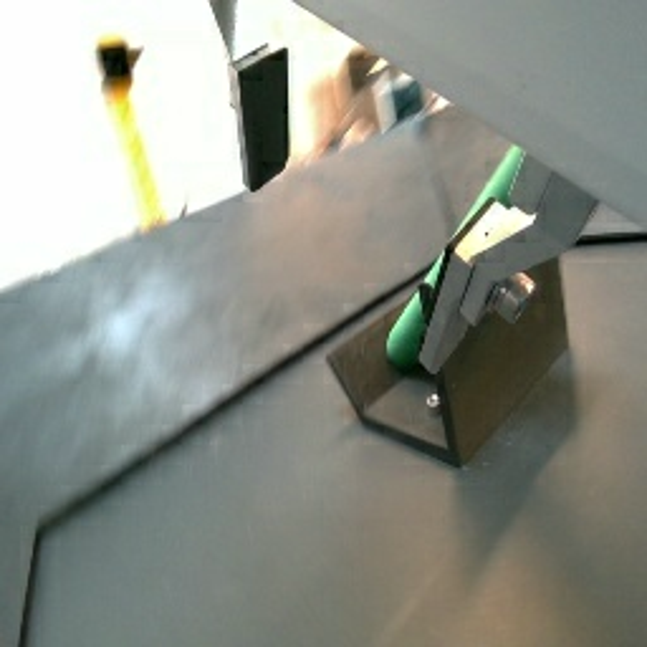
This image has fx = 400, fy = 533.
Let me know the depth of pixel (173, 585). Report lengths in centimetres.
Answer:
20.7
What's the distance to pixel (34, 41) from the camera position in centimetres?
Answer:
112.3
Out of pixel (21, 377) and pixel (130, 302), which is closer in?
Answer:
pixel (21, 377)
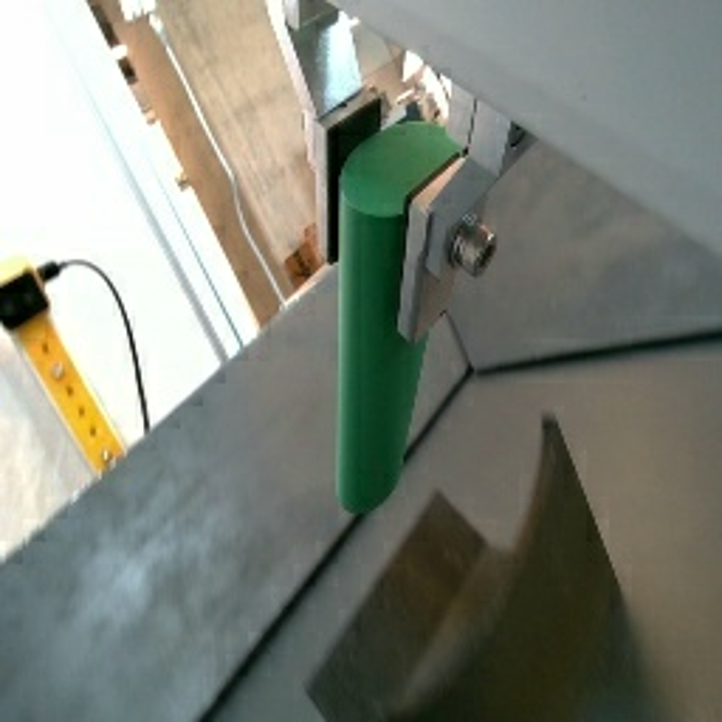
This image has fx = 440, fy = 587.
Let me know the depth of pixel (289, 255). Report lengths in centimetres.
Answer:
306.2
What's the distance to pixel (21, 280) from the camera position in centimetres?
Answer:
41.6
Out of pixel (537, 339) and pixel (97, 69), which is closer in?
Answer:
pixel (537, 339)
